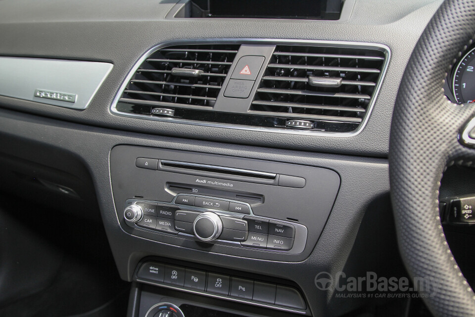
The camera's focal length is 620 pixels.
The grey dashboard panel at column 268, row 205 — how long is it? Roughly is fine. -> 0.22 m.
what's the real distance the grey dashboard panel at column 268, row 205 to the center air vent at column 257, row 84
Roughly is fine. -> 0.12 m.
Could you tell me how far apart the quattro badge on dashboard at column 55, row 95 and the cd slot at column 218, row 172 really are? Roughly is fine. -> 0.22 m.
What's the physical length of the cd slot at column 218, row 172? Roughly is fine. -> 0.12 m.
